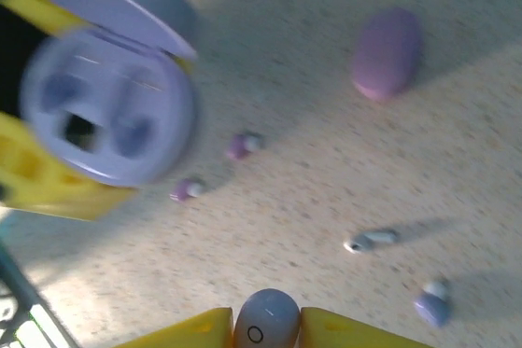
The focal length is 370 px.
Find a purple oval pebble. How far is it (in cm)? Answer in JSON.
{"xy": [388, 47], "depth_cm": 23.9}
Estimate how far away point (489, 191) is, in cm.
22.5
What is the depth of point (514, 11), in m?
0.235
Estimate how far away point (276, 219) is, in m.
0.280
